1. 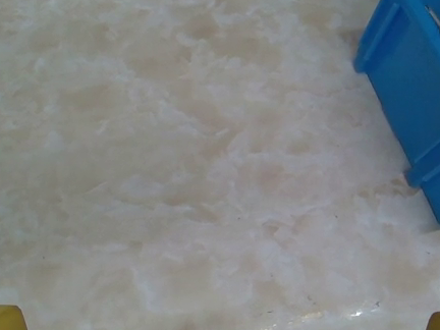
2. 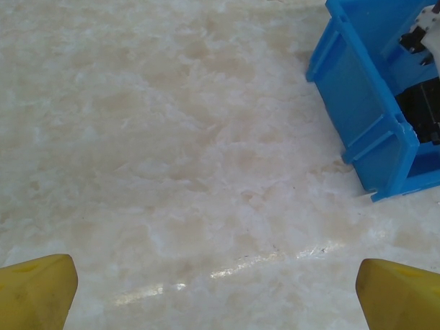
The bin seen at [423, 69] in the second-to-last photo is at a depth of 0.336 m.
